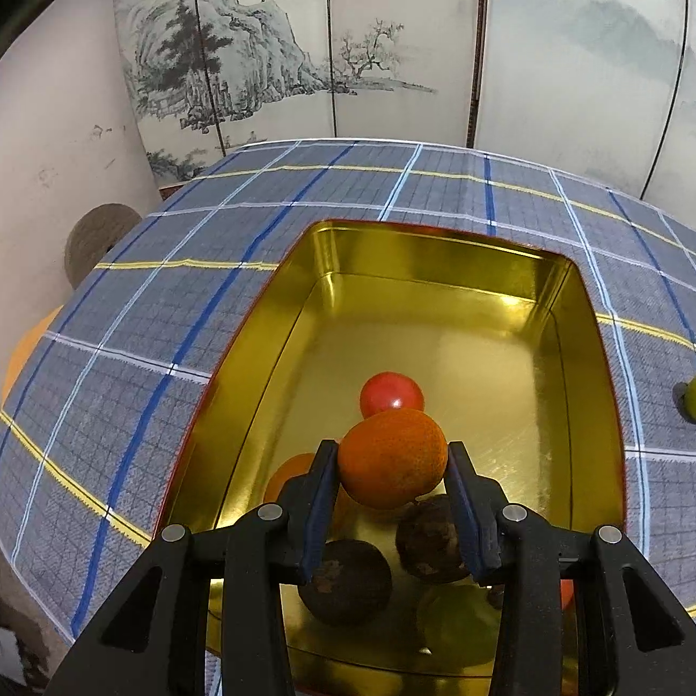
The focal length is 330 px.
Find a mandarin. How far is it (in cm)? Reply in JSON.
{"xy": [394, 458], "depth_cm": 9.7}
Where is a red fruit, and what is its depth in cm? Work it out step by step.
Position in the image: (392, 395)
Endpoints: (359, 397), (420, 388)
Apparent size = sqrt((420 - 359)^2 + (397 - 388)^2) = 62 px
Actual size ≈ 2.9 cm
Depth = focal length * actual size / apparent size = 330 * 2.9 / 62 = 15.4 cm
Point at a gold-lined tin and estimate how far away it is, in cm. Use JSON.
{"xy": [577, 322], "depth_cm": 17.3}
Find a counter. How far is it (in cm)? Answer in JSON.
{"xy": [137, 343], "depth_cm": 20.6}
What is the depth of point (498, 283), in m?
0.217
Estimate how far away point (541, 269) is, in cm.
19.7
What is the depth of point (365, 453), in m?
0.099
